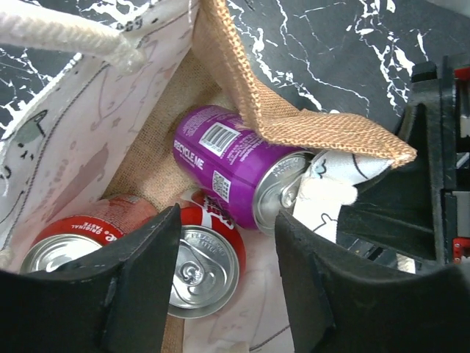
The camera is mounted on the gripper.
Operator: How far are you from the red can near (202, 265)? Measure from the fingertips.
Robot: 3.3 centimetres in a straight line.
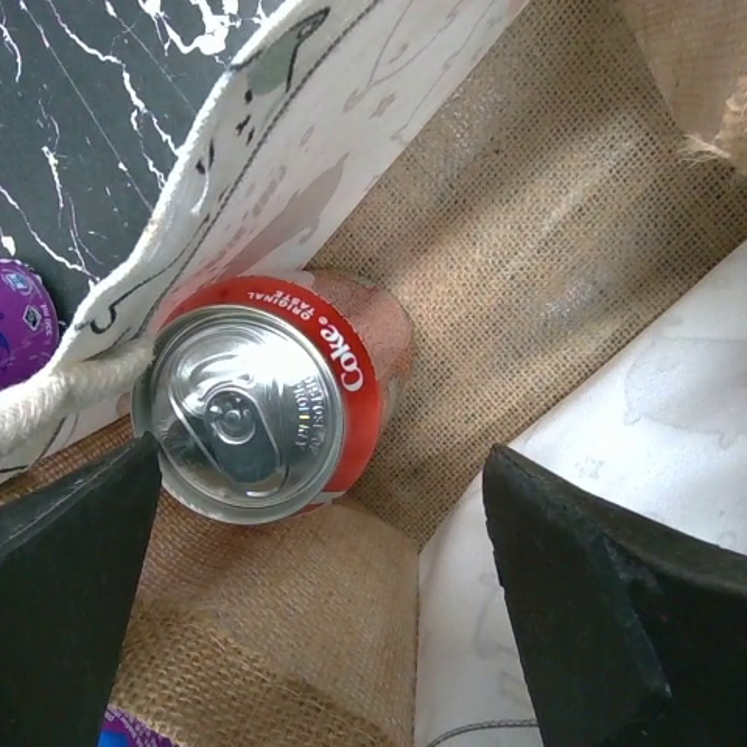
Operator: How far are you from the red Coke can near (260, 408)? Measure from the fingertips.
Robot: 2.0 centimetres in a straight line.
